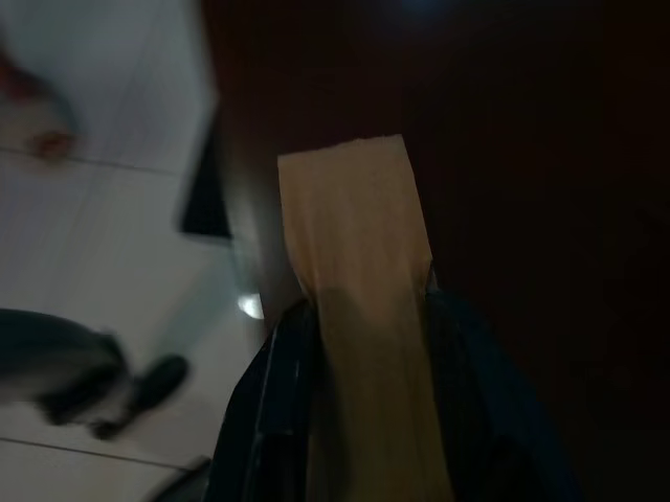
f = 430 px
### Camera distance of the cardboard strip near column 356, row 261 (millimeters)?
I'd say 105 mm.

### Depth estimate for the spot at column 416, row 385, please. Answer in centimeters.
Depth: 9.7 cm.

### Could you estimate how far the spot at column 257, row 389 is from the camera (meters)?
Looks like 0.074 m.

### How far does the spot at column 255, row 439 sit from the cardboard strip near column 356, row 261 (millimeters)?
About 50 mm, straight-line.

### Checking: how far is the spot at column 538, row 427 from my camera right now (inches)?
Approximately 2.6 in.

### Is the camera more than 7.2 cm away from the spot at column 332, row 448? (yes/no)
Yes.

